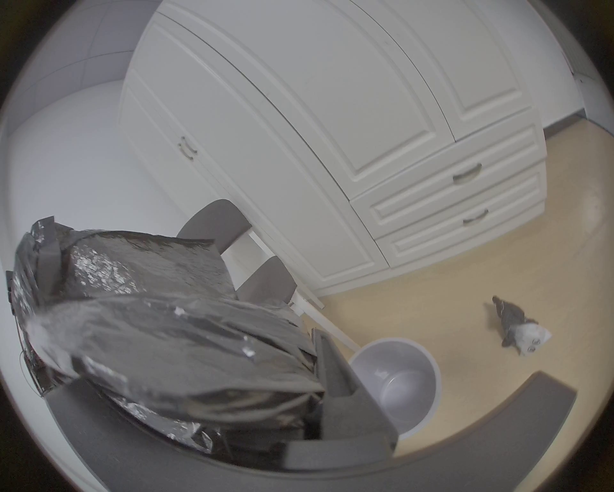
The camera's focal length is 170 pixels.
Please tell me the depth of the spot at (304,192) as seen from the camera. Report lengths in centimetres. Roughly is fine. Return JSON.
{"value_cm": 59}

If you stretched a string from the spot at (304,192) straight to the spot at (364,109), how long would it be in centimetres? Roughly is fine. Return JSON.
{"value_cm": 34}

What's the depth of the spot at (364,109) in this frame in centimetres? Roughly is fine. Return JSON.
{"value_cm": 37}

the depth at the spot at (407,293) in centimetres? Roughly is fine. Return JSON.
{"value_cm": 63}

What's the distance from my viewpoint to the spot at (195,232) in centimetres? Roughly is fine. Return JSON.
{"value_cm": 63}

What's the camera depth reading for the spot at (279,141) in centimetres? Roughly is fine. Return JSON.
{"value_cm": 49}

